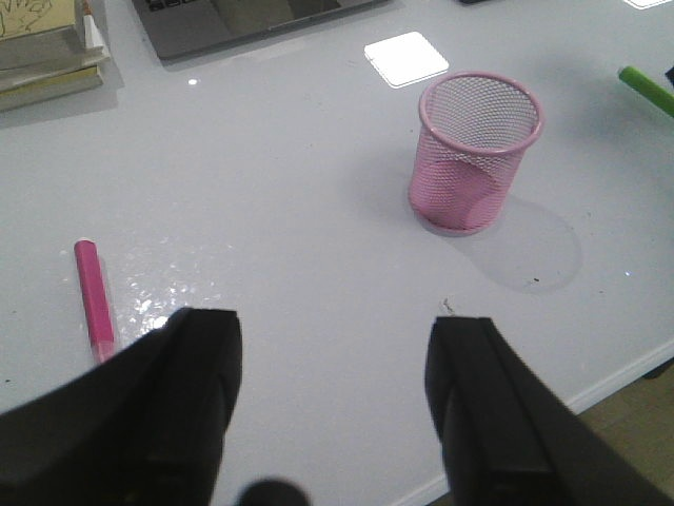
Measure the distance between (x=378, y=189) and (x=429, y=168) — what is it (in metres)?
0.074

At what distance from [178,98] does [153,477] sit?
1.671 ft

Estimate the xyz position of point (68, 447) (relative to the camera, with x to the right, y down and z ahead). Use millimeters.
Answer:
(-34, 28, 66)

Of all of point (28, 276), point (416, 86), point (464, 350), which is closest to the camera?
point (464, 350)

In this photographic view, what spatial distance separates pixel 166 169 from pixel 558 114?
0.385m

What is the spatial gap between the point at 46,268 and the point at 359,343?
254 mm

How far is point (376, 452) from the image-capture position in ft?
1.084

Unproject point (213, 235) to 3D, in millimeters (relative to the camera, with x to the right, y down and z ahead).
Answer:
(-104, 5, 431)

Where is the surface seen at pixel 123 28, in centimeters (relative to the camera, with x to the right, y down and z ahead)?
(-25.0, -23.4, 60.8)

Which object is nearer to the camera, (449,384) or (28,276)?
(449,384)

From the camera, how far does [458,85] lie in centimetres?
40.5

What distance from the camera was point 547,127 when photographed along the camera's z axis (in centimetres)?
50.9

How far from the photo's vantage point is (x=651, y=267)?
1.352 feet

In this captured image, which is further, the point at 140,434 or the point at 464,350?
the point at 464,350

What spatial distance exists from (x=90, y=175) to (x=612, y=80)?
532 millimetres

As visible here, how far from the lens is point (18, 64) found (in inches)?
19.77

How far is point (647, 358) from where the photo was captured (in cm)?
36.7

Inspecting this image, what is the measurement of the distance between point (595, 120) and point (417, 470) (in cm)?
38.0

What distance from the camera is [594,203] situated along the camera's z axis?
451mm

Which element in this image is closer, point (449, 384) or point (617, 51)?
point (449, 384)

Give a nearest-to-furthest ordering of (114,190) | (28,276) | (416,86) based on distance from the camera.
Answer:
(28,276)
(114,190)
(416,86)

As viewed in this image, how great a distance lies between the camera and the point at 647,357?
1.207 ft

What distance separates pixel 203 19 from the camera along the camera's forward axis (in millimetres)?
602
